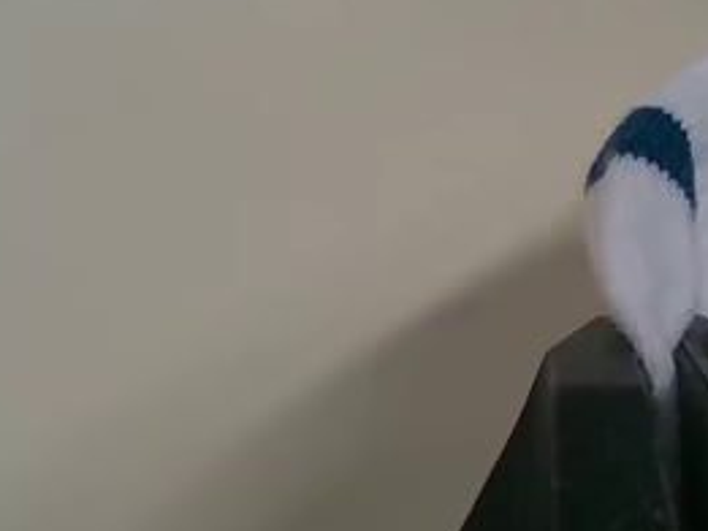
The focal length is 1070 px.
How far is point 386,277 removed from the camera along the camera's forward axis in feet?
0.680

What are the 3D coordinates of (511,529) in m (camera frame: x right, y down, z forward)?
(0.010, 0.016, 0.067)

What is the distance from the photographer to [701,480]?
70 millimetres

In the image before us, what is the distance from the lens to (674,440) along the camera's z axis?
76 millimetres

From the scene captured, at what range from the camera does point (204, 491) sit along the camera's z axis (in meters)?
0.175

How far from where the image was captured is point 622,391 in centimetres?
7.4

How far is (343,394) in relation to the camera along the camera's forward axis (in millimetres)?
190

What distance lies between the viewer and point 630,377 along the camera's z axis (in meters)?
0.076

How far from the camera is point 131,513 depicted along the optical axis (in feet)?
0.563

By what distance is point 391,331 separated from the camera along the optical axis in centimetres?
20.0
